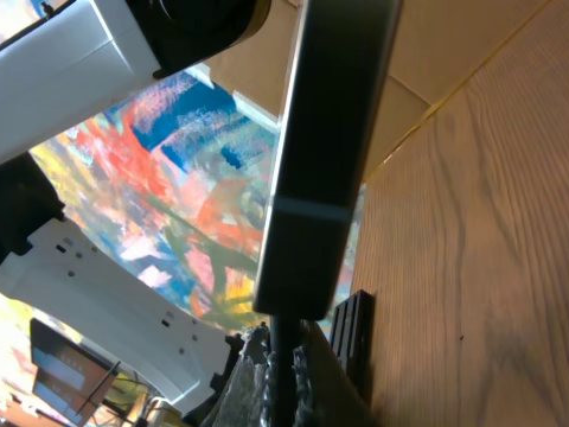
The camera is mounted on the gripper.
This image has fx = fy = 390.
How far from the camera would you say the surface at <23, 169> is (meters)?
About 0.314 meters.
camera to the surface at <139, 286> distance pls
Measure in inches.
About 13.5 inches.
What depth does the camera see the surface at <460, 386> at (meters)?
About 0.319 meters.
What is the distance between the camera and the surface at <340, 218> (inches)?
About 2.6 inches.
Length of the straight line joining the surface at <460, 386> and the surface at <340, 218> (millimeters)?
About 320 millimeters.
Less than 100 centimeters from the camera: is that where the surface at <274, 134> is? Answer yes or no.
Yes.
